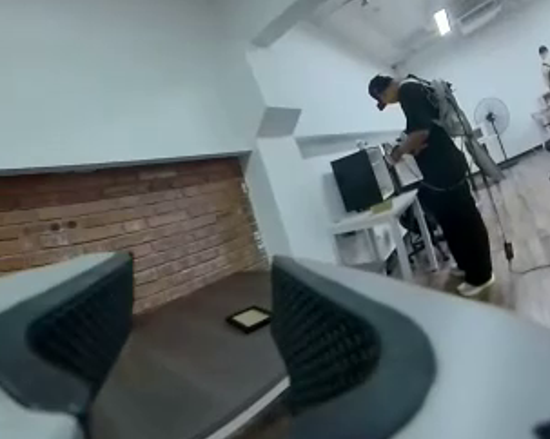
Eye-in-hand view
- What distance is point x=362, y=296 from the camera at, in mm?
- 81mm.
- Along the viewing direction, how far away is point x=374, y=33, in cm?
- 372.7cm.
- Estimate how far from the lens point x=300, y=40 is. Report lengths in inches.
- 101.2in.
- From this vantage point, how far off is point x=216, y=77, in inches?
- 60.6in.
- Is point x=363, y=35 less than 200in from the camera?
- Yes.
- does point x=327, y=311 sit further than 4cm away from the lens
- Yes.
